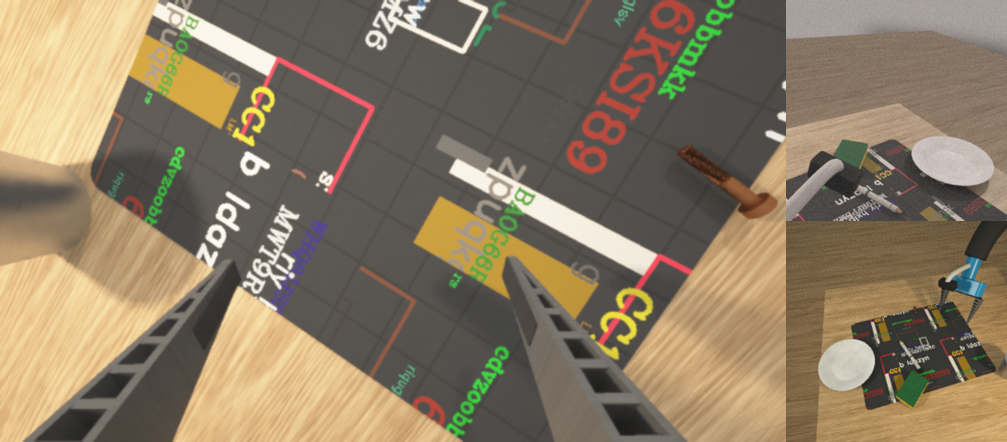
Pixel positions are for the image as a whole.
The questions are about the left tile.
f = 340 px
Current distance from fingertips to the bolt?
The gap from the gripper tips to the bolt is around 0.154m.
